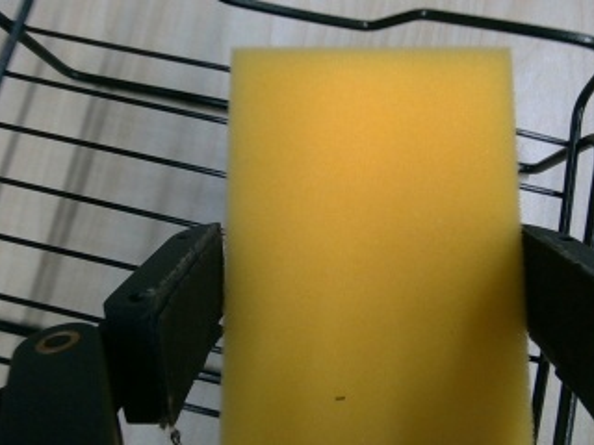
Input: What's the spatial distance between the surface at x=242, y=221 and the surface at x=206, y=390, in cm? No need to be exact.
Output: Roughly 9 cm.
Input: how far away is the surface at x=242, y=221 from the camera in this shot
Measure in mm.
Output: Roughly 94 mm.
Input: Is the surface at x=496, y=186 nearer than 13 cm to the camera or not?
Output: Yes.
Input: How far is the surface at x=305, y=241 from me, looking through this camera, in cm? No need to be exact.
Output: Roughly 9 cm.
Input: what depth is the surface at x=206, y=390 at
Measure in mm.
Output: Roughly 153 mm.
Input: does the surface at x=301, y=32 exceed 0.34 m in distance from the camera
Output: No.
